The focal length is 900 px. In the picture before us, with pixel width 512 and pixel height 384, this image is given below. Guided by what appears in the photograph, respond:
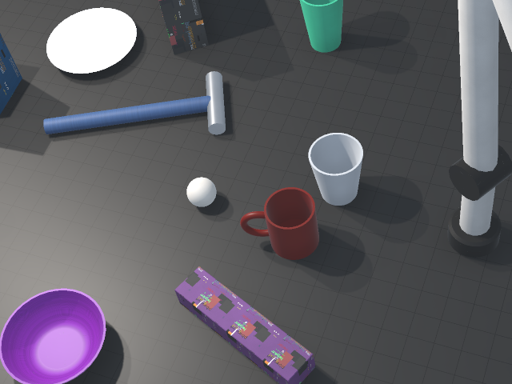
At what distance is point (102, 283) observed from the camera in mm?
1256

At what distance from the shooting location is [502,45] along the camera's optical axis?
4.661ft

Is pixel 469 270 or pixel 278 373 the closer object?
pixel 278 373

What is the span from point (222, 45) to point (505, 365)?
0.706 metres

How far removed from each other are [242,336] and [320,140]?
297 mm

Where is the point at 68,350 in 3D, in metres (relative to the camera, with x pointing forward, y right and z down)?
(1.195, -0.249, 0.211)

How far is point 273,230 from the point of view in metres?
1.194

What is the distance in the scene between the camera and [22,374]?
1.161m

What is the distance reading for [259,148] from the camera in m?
1.362

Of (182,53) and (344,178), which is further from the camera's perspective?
(182,53)

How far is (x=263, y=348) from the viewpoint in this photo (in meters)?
1.122

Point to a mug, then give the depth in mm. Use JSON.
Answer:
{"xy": [287, 214], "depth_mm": 1262}

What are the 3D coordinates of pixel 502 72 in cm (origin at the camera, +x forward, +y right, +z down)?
(138.8, 38.0, -18.5)

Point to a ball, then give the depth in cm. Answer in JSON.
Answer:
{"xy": [201, 192], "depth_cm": 127.9}

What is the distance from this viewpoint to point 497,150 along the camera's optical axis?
1.063 metres

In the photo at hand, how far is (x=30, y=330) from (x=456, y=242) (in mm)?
582

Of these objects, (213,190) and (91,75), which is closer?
(213,190)

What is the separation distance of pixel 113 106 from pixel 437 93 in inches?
20.26

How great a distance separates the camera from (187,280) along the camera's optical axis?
119.6 centimetres
